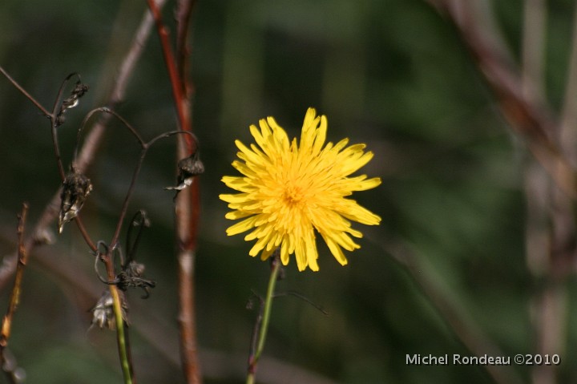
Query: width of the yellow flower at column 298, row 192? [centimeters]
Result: 4
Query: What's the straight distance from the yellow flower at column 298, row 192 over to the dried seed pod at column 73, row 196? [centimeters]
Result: 6
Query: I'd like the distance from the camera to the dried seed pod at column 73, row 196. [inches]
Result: 8
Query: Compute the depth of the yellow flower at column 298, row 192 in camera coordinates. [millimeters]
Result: 228
